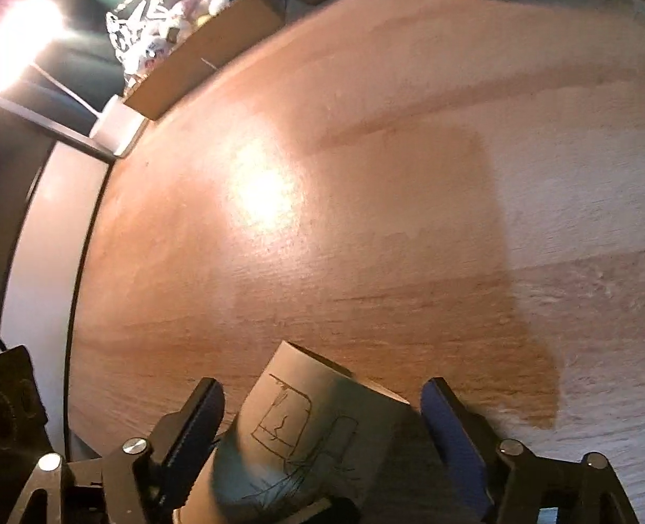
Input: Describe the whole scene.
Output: A wood-grain surface fills most of the view, with a bright light at the top left and its reflection shining on the wood. At the bottom, two dark gripper jaws sit on either side of a tan tube with dark line drawings. Near the top left is a brown, open container holding a jumble of pale items.
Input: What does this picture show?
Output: A gripper's two dark jaws are on either side of a tan cardboard-like tube with line drawings on it, over a wood-grain surface.
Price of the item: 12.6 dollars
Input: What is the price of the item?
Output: 12.6 dollars
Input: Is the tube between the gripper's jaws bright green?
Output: No, it's tan.
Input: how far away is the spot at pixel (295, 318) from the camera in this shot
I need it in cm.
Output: I'd say 16.5 centimetres.
